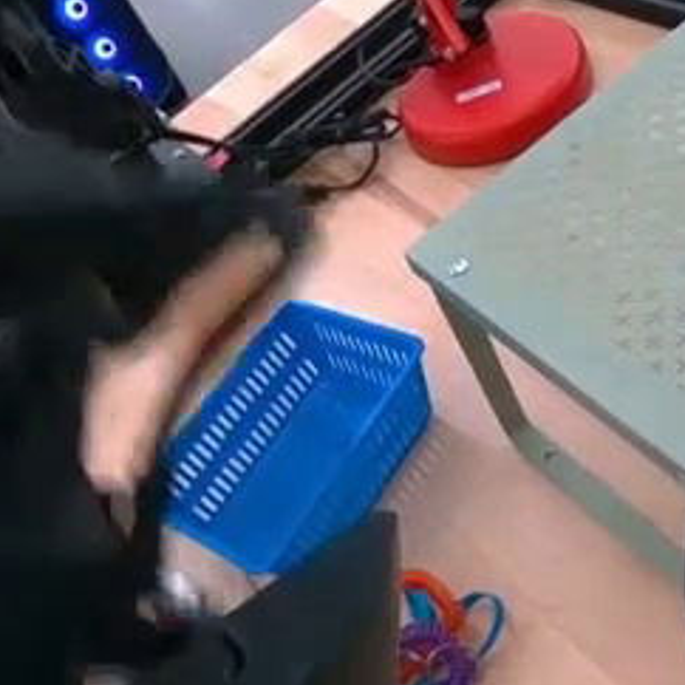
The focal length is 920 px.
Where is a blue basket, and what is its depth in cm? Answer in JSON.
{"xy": [292, 445], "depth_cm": 56.2}
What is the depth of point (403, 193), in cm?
67.6
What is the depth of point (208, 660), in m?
0.071
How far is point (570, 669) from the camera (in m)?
0.428
